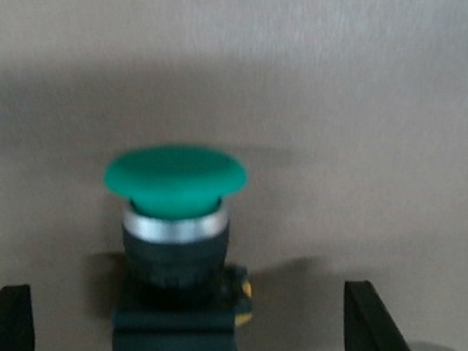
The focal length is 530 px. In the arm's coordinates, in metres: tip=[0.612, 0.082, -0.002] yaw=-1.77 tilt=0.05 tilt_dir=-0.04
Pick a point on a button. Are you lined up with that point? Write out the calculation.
Button: at (175, 283)
Spot straight below the gripper: (188, 292)
Gap right in the picture: about -0.002 m
Gap up in the picture: about 0.013 m
Picture right, in the arm's axes = (cos(yaw), sin(yaw)) = (cos(-1.77), sin(-1.77)) = (-0.198, -0.980)
Picture up, in the arm's axes = (-sin(yaw), cos(yaw)) = (0.980, -0.198)
Move = gap right * picture right + gap up * picture up = -0.002 * (-0.198, -0.980) + 0.013 * (0.980, -0.198) = (0.013, -0.001) m
New position = tip + move = (0.612, 0.082) + (0.013, -0.001) = (0.625, 0.081) m
Length of the move = sqrt(0.013^2 + (-0.001)^2) = 0.013 m
Lined up (within 0.02 m)? 0.013 < 0.02, so yes
